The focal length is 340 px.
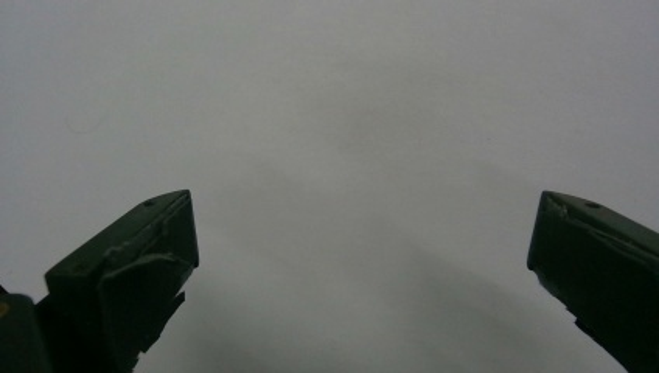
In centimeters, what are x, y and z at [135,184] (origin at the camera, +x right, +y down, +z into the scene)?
(-9.9, -0.1, 17.2)

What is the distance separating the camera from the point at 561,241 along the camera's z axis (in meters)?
0.076

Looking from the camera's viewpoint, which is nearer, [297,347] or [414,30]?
[297,347]

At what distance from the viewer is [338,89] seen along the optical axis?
175 millimetres

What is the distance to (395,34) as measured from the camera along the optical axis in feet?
0.602

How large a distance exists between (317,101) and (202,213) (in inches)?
3.14

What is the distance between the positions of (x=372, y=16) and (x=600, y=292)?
0.568 ft

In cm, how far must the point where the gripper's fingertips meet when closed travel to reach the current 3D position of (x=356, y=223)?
3.9

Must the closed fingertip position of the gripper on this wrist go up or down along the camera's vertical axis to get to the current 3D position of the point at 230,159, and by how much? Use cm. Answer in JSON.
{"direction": "up", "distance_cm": 2.0}

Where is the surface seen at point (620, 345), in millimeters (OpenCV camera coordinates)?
(56, 31, 65)

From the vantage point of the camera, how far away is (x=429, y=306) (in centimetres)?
13.5

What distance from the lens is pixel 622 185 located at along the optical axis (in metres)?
0.139

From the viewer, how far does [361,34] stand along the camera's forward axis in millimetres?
187

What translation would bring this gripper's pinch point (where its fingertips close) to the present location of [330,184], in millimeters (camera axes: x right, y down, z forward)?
(-8, -7, 46)

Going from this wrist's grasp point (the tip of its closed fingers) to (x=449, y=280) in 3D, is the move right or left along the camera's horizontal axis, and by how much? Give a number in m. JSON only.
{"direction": "right", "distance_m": 0.040}

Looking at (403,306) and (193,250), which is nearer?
(193,250)

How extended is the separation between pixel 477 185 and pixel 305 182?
0.254 feet

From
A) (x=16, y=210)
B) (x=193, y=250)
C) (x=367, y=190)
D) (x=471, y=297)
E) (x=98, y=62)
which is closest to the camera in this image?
(x=193, y=250)

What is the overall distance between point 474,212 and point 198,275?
0.125 metres

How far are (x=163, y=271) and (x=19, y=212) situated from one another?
164mm

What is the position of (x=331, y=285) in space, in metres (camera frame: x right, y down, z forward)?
(0.001, 0.042, 0.143)

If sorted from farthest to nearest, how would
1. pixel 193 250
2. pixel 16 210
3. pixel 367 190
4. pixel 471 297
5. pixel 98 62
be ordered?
pixel 98 62, pixel 16 210, pixel 367 190, pixel 471 297, pixel 193 250

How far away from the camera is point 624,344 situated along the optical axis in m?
0.064

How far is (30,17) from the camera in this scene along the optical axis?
23.5cm

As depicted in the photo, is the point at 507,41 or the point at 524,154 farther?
the point at 507,41

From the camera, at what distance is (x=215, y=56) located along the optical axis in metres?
0.196

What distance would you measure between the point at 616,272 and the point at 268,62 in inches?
6.90
